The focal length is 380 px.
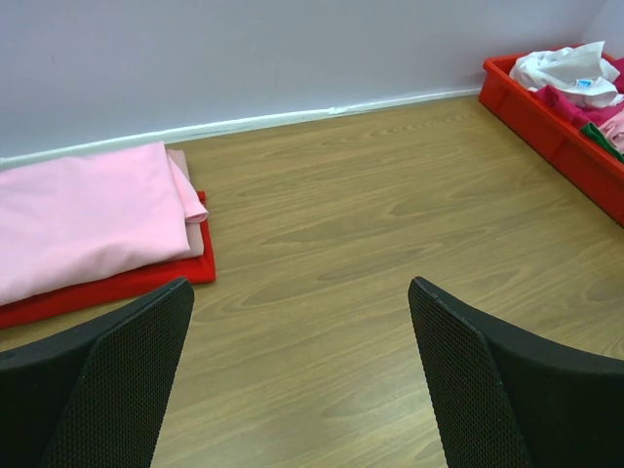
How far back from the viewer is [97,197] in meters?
0.440

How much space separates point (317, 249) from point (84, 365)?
1.385ft

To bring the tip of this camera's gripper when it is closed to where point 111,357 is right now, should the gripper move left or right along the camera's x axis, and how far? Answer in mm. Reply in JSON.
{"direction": "left", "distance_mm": 43}

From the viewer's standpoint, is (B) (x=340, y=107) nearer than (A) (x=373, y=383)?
No

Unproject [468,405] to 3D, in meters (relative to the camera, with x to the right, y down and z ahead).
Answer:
(0.038, 0.041, 0.094)

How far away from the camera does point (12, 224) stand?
0.398 metres

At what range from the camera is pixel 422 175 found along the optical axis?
0.609 metres

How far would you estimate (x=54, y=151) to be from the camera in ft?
1.908

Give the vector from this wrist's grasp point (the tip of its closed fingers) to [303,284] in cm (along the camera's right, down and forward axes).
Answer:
(-0.7, 3.7, 31.6)

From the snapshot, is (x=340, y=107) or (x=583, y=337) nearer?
(x=583, y=337)

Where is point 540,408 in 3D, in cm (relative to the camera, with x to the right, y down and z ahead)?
(3.8, 2.8, 6.3)

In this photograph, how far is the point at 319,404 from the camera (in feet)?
1.250

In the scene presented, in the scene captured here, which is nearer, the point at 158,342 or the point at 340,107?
the point at 158,342

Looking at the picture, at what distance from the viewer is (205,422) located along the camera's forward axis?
1.187 feet

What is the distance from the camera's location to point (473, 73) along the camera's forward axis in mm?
770

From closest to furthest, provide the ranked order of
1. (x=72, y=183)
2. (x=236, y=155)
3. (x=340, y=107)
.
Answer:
1. (x=72, y=183)
2. (x=236, y=155)
3. (x=340, y=107)

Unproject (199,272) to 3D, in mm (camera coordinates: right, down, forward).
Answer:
(-133, 39, 440)

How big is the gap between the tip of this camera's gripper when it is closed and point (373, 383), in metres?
0.290

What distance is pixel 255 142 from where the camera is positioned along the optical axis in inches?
24.49

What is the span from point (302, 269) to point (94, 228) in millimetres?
238

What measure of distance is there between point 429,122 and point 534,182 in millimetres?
209

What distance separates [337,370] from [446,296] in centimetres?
31.0

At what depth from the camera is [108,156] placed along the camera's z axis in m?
0.498

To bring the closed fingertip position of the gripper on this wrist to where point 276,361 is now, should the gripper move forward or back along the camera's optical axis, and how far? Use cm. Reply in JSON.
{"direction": "forward", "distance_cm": 25.5}

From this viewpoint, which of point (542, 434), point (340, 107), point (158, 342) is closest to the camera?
point (542, 434)

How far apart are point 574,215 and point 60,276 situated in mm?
690

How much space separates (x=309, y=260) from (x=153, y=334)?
37.5cm
